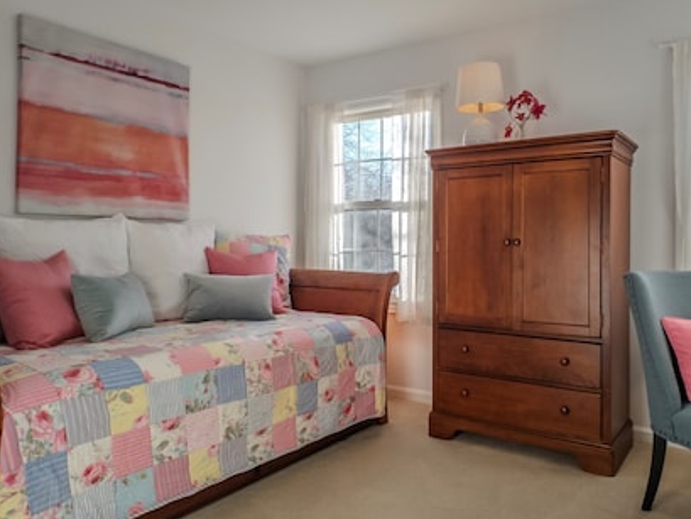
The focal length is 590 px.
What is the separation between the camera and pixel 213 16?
3476 mm

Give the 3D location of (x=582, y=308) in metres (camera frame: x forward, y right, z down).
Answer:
(2.63, 1.09, 0.23)

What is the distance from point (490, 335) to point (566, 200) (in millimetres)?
764

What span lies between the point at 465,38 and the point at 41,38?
231 centimetres

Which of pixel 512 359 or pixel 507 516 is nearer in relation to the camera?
pixel 507 516

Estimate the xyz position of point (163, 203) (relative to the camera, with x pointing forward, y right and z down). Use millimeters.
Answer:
(3434, -1027, -319)

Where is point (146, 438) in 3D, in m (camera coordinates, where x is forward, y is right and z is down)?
(2.12, -0.68, 0.62)

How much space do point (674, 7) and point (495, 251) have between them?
61.4 inches

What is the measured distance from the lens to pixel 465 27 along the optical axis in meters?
3.51

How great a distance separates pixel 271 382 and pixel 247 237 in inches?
52.0

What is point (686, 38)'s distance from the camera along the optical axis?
2806 millimetres

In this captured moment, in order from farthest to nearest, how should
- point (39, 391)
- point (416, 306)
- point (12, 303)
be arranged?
1. point (416, 306)
2. point (12, 303)
3. point (39, 391)

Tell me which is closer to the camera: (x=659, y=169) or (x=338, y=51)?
(x=659, y=169)

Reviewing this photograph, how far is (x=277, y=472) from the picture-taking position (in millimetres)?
2667

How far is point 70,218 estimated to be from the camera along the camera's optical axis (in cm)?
307

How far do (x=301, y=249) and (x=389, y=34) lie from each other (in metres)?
1.62

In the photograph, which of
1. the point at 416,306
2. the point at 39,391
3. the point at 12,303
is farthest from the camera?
the point at 416,306

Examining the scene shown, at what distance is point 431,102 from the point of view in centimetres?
370

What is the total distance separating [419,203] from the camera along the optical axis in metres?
3.74

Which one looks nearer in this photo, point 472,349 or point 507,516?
point 507,516

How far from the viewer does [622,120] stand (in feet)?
9.88

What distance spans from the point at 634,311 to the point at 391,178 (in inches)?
82.5

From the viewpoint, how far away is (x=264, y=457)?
8.34ft
